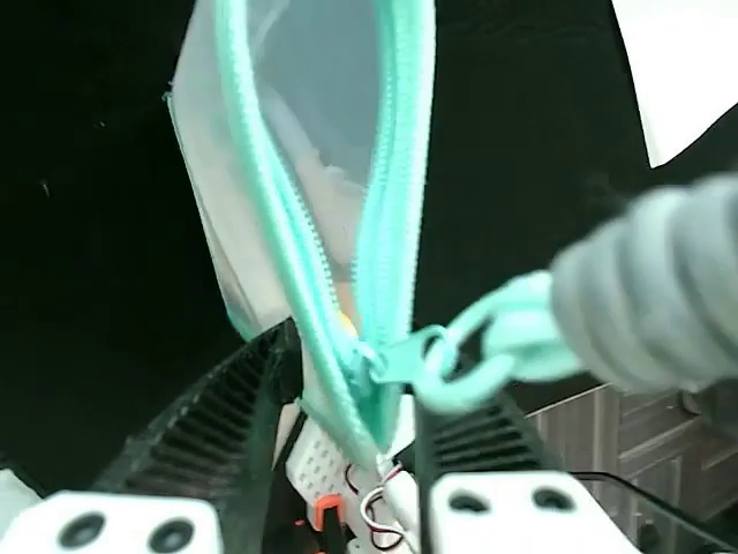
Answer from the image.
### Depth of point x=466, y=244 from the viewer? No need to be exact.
About 36 cm.

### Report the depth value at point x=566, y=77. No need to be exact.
About 41 cm.

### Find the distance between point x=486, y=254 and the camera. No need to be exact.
About 36 cm.

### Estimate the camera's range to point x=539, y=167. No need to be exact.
About 38 cm.

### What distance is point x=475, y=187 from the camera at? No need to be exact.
About 37 cm.

